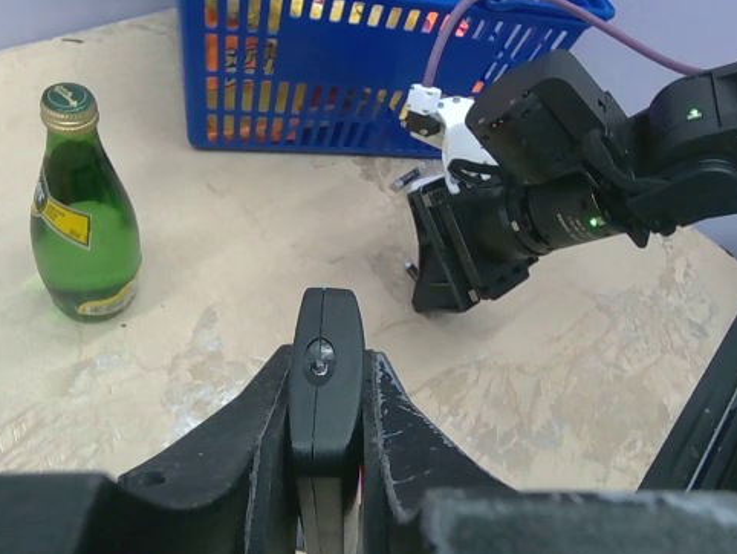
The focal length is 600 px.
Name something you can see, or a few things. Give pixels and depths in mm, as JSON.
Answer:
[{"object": "black remote control", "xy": [327, 351], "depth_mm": 109}]

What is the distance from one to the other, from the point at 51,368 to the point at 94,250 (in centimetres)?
10.1

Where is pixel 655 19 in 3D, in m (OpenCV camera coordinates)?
(0.330, -0.297, 0.675)

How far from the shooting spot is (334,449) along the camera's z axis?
101 millimetres

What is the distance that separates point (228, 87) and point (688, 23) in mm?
514

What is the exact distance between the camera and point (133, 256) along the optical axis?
0.41m

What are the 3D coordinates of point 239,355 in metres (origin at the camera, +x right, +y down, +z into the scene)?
(-0.099, 0.060, 0.458)

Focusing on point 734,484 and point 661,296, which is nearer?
point 734,484

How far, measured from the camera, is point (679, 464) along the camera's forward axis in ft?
1.67

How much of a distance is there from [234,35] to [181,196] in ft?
0.49

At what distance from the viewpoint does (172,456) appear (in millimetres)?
82

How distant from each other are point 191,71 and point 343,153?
0.19 meters

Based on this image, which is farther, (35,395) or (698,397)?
(698,397)

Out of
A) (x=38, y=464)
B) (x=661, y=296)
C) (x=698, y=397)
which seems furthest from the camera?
(x=661, y=296)

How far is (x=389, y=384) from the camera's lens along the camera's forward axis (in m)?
0.12

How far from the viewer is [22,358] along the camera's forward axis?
1.346 feet

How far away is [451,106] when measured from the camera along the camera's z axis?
0.44m

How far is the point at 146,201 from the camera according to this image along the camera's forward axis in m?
0.52
